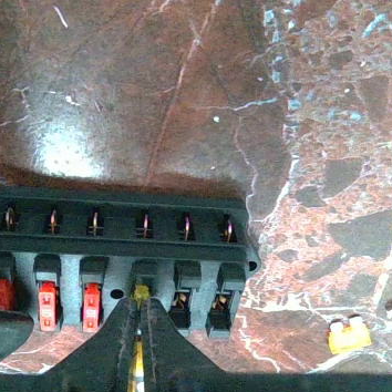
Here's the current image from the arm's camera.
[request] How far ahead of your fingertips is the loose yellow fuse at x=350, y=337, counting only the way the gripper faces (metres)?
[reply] 0.019 metres
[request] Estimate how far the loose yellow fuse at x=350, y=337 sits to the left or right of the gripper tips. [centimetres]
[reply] 10.5 centimetres to the right
